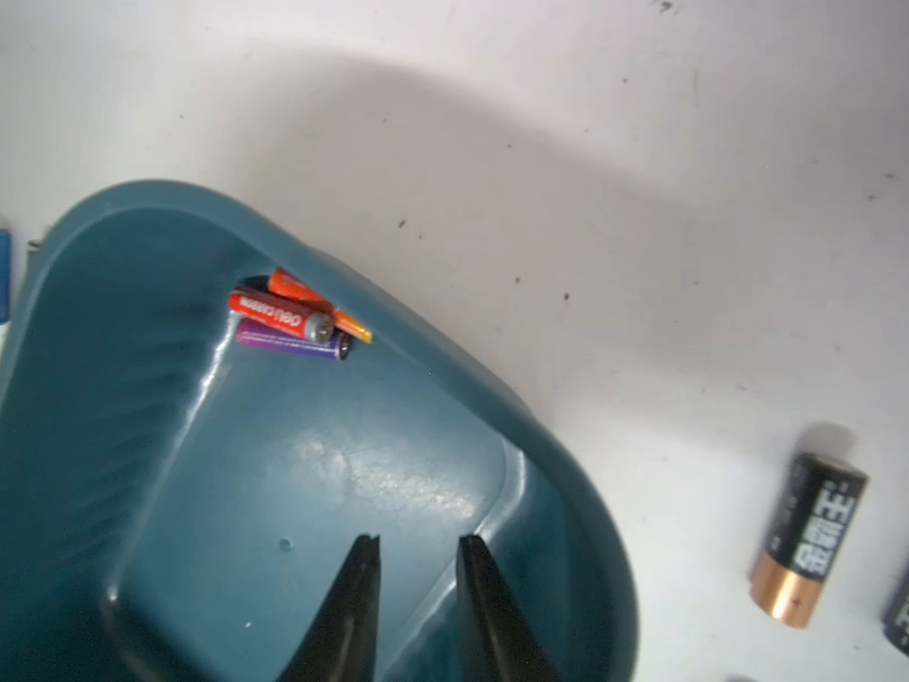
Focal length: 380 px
Q1. How far away from the fingertips is the thin orange battery @ (277, 287)?
A. 6 cm B. 9 cm
A1. B

Q2. Which way should I jog the tool to line it up with the purple battery @ (254, 335), left or right?
A. right B. left
A2. B

Q3. In the robot's wrist image, does the tool tip move up or down to aim at the purple battery @ (254, 335)?
A. up B. down
A3. A

